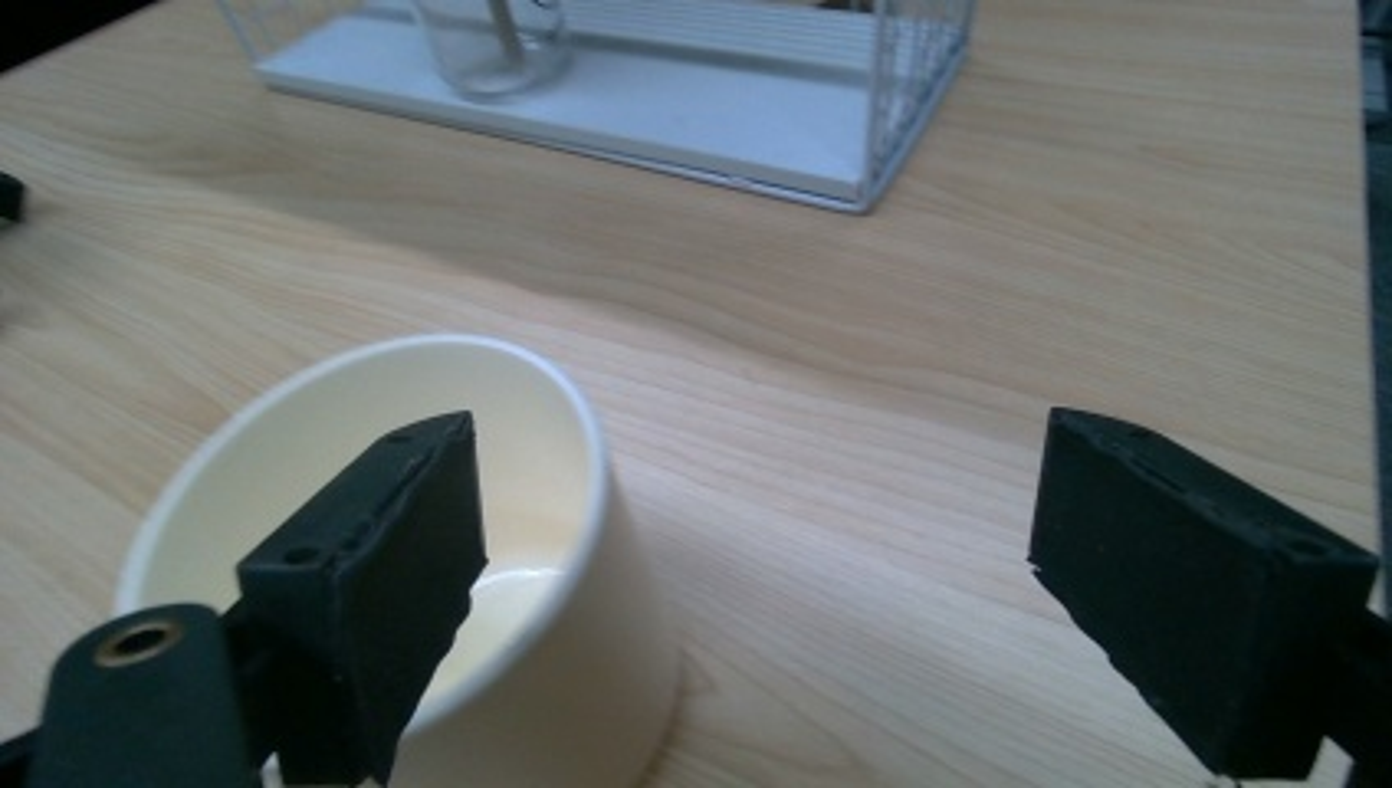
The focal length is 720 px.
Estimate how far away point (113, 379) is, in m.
0.29
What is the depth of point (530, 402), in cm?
15.2
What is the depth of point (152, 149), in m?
0.41
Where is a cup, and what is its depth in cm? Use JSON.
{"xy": [494, 41], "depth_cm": 34.3}
